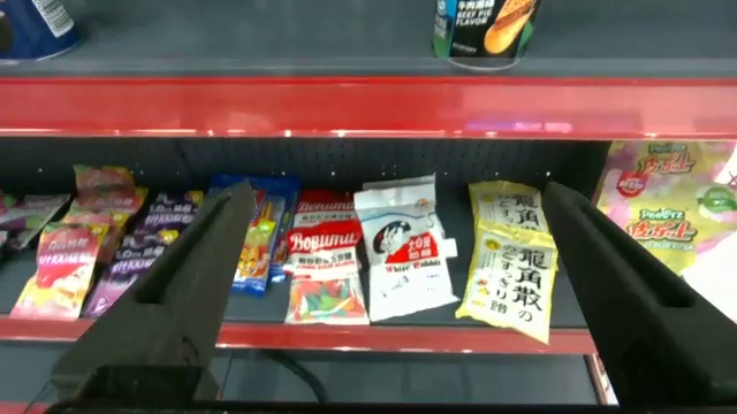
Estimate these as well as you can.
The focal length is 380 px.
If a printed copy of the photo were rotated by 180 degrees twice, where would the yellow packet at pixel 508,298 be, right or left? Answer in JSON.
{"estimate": "right"}
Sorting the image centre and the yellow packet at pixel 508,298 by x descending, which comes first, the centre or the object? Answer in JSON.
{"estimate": "the object"}
